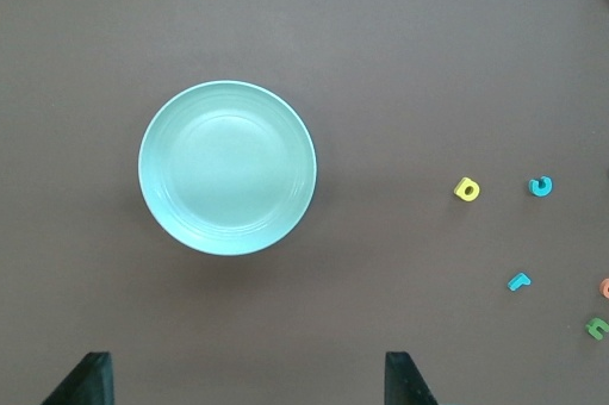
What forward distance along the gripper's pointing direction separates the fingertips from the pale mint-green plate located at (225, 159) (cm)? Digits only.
37.4
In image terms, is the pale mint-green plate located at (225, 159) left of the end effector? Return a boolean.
true
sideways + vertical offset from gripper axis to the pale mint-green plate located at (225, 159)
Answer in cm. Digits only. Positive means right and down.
[-5.1, -6.2]
